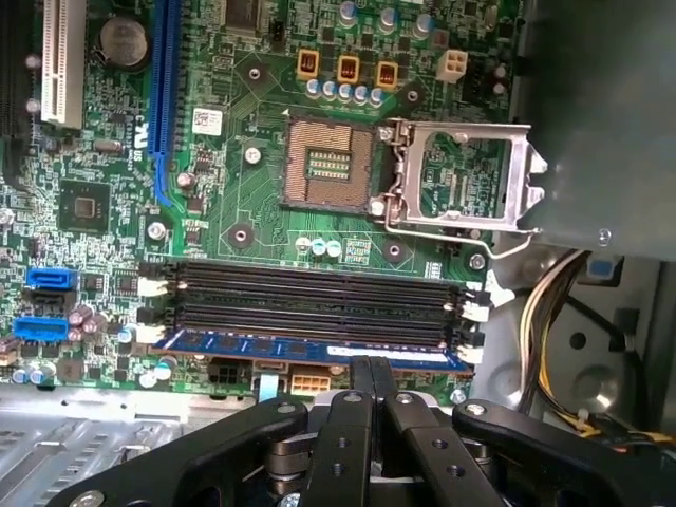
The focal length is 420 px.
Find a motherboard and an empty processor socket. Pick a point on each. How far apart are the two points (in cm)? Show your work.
Motherboard: pixel (244, 202), depth ≈ 19.8 cm
Empty processor socket: pixel (329, 163), depth ≈ 19.9 cm
Difference in the image plane ≈ 4.4 cm
Depth difference = 19.9 − 19.8 = 0.1 cm
Total distance = √(difference in the image plane² + depth difference²) = √(4.4² + 0.1²) = 4.4 cm
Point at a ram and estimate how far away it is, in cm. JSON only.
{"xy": [306, 351], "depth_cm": 18.4}
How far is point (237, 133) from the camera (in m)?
0.194
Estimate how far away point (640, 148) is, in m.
0.135
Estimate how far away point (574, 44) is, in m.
0.174
